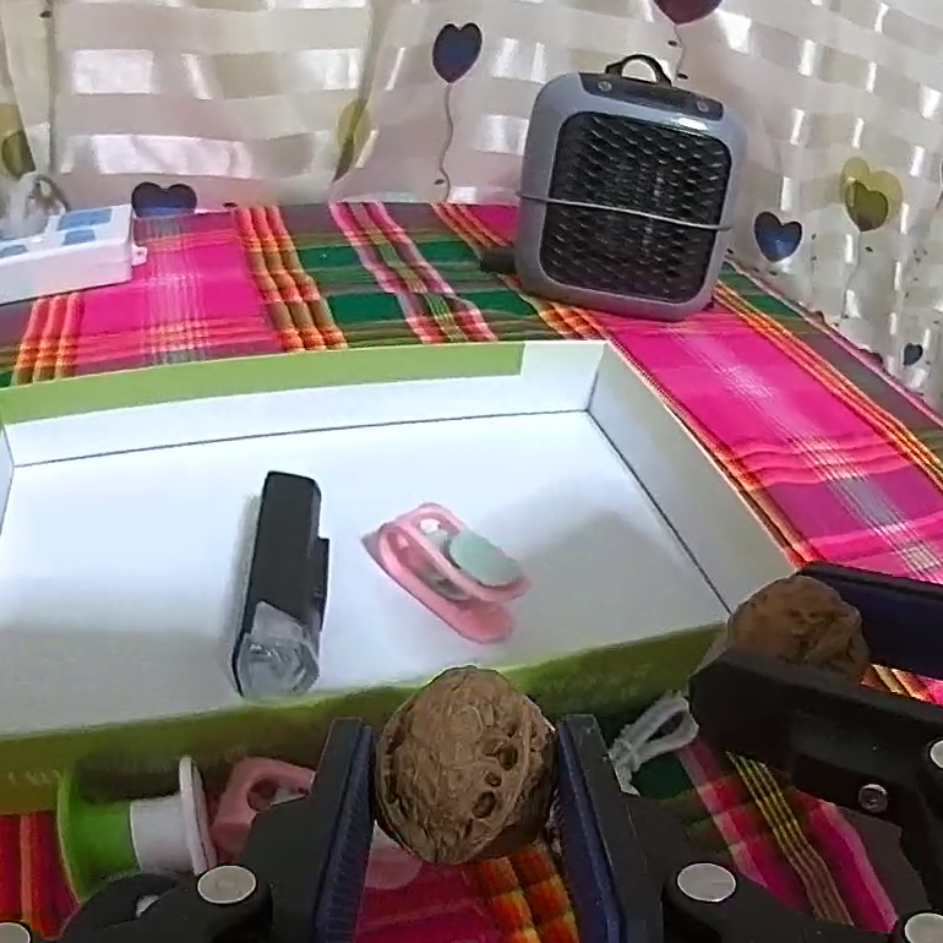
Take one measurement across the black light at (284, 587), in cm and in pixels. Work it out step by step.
Real size ≈ 2.2 cm
Edges: (245, 583), (327, 592)
Apparent size = √((327 - 245)² + (592 - 583)²) = 82 px
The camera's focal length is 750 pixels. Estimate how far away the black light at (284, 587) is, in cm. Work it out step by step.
Distance from the camera = focal length × real size / apparent size = 750 × 2.2 / 82 = 20.1 cm
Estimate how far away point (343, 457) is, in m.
0.274
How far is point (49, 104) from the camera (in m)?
0.373
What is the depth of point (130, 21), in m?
0.344
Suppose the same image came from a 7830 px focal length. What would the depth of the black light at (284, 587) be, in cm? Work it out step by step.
Distance from the camera = focal length × real size / apparent size = 7830 × 2.2 / 82 = 210.1 cm
